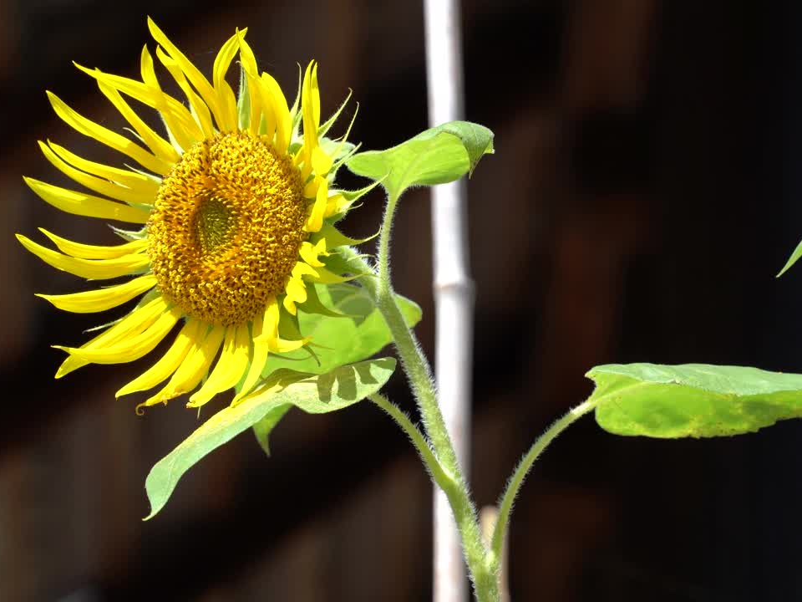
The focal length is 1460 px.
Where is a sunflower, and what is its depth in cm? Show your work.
Pixel: (200, 221)
Opposite edges: (164, 402), (239, 33)
Size in pixels = √((239 - 164)² + (402 - 33)²) = 377 px
True size ≈ 14.6 cm
Depth = focal length · true size / size in pixels = 1460 · 14.6 / 377 = 56.5 cm
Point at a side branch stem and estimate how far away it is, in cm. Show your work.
Pixel: (523, 473)
Opposite edges: (487, 559), (587, 400)
Size in pixels = √((587 - 487)² + (559 - 400)²) = 188 px
True size ≈ 7.5 cm
Depth = focal length · true size / size in pixels = 1460 · 7.5 / 188 = 58.2 cm
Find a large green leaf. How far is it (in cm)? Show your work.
Pixel: (260, 407)
Opposite edges: (144, 482), (390, 358)
Size in pixels = √((390 - 144)² + (482 - 358)²) = 275 px
True size ≈ 9.9 cm
Depth = focal length · true size / size in pixels = 1460 · 9.9 / 275 = 52.6 cm
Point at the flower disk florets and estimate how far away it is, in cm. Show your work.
Pixel: (227, 228)
Opposite edges: (205, 320), (251, 134)
Size in pixels = √((251 - 205)² + (320 - 134)²) = 192 px
True size ≈ 7.4 cm
Depth = focal length · true size / size in pixels = 1460 · 7.4 / 192 = 56.3 cm
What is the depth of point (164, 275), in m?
0.581
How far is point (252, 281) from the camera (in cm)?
55.5
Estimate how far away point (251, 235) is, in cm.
54.8
